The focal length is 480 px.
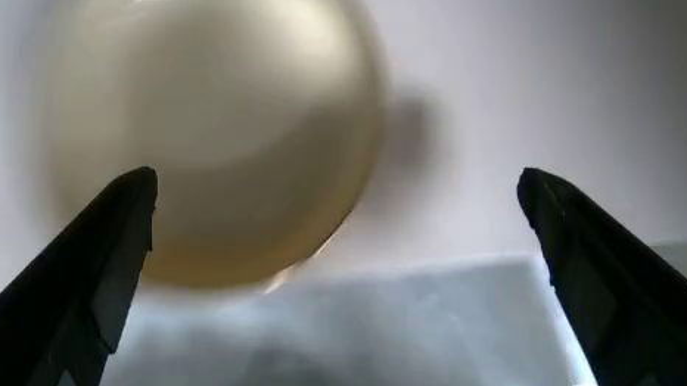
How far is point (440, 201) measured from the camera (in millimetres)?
218

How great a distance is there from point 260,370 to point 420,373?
20.3cm

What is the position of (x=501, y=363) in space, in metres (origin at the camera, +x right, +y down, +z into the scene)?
(0.185, 0.201, 0.586)

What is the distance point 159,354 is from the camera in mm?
636

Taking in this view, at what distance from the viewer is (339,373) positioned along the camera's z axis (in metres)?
0.608

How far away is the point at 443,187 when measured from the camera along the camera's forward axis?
0.218m

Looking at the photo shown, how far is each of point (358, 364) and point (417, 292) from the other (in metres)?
0.117

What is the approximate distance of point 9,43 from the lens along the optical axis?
0.730 ft

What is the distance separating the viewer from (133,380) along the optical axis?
640 millimetres

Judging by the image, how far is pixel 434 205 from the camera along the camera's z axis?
21.8 centimetres

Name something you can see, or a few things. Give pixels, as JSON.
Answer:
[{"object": "small bowl", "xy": [210, 103]}]

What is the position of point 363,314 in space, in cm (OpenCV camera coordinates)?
(2.3, 15.1, 60.7)

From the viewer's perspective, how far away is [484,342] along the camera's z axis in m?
0.590
